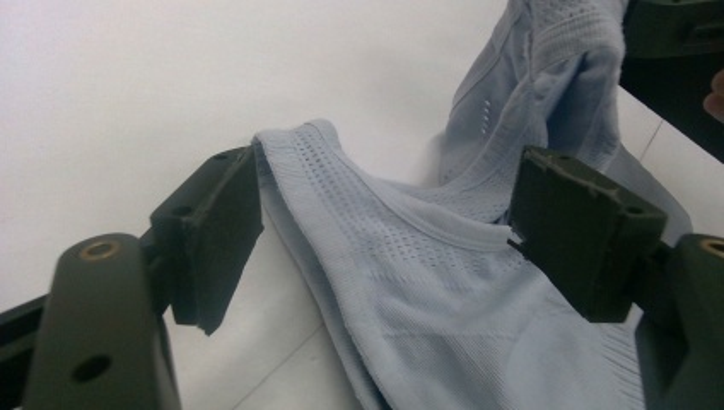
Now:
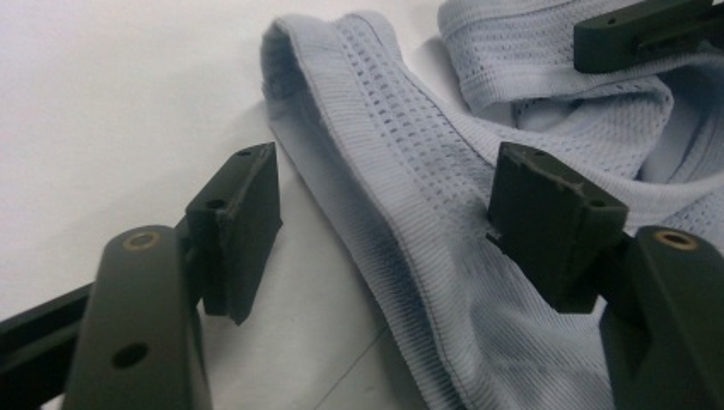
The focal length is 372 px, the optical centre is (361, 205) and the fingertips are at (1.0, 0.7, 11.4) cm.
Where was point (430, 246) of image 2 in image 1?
[340, 260]
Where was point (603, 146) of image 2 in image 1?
[480, 197]
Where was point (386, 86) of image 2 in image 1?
[323, 165]
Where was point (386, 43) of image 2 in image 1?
[328, 139]
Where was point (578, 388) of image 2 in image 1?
[434, 346]
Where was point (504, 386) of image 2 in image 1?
[390, 348]
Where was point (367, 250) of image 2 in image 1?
[310, 268]
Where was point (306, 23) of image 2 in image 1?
[272, 133]
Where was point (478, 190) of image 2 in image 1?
[384, 226]
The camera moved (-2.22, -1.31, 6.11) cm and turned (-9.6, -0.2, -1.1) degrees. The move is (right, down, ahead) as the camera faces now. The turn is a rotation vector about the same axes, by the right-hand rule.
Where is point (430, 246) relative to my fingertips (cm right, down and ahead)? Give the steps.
Same point in image 1: (340, 260)
Lens distortion: small
Corrected for the turn = (340, 260) rotated by (9.6, 0.2, 1.1) degrees = (341, 197)
Disparity in x = 341 - 430 = -89 px
Pixels from centre = 341 - 361 = -20 px
Depth = (focal length * move right - pixels from centre * move ahead) / disparity = (372 * (-2.22) - (-20) * 6.11) / (-89) = (-825.84 - (-122.2)) / (-89) = -703.64 / (-89) = 7.9 cm
Right of the camera = (x - centre x) * depth / focal length = (430 - 361) * 7.9 / 372 = 1.5 cm
Down from the camera = (y - centre y) * depth / focal length = (246 - 205) * 7.9 / 372 = 0.9 cm
Offset = (right, down, depth) - fingertips = (1.5, 0.9, 7.9) - (1.0, 0.7, 11.4) = (0.5, 0.2, -3.5) cm
If I closed now, would that point be between the fingertips? maybe
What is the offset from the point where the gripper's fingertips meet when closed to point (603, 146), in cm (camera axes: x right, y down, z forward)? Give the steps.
Same point in image 1: (480, 197)
Lens distortion: small
Corrected for the turn = (480, 197) rotated by (9.6, 0.2, 1.1) degrees = (484, 136)
Disparity in x = 484 - 603 = -119 px
Pixels from centre = 484 - 361 = 123 px
Depth = (focal length * move right - pixels from centre * move ahead) / disparity = (372 * (-2.22) - 123 * 6.11) / (-119) = (-825.84 - 751.53) / (-119) = -1577.37 / (-119) = 13.3 cm
Right of the camera = (x - centre x) * depth / focal length = (603 - 361) * 13.3 / 372 = 8.7 cm
Down from the camera = (y - centre y) * depth / focal length = (146 - 205) * 13.3 / 372 = -2.1 cm
Offset = (right, down, depth) - fingertips = (8.7, -2.1, 13.3) - (1.0, 0.7, 11.4) = (7.7, -2.8, 1.9) cm
If I closed now, would that point be between the fingertips? no
